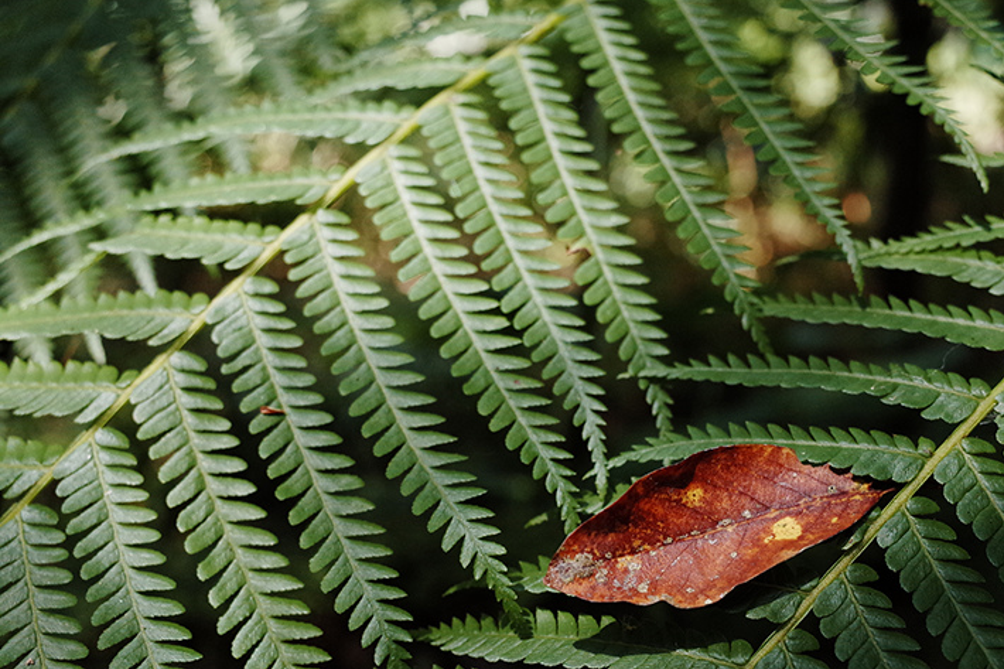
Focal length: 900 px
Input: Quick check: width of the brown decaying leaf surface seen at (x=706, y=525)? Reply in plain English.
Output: Just about 3.2 cm.
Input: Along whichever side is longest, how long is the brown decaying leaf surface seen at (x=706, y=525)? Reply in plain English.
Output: About 8.1 cm.
